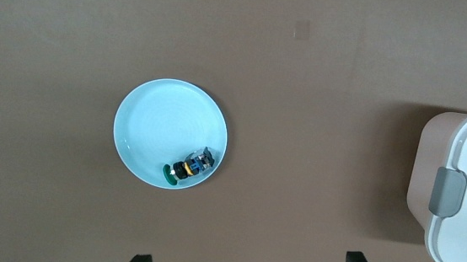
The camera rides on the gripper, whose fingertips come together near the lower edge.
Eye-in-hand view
Is the blue plate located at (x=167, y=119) positioned to the left or right of the gripper in this frame? left
how much further forward from the fingertips to the blue plate
(Unit: cm) Leave out the unit. 38.7
The blue plate: does the gripper go up or down in its camera picture to point straight at it? up
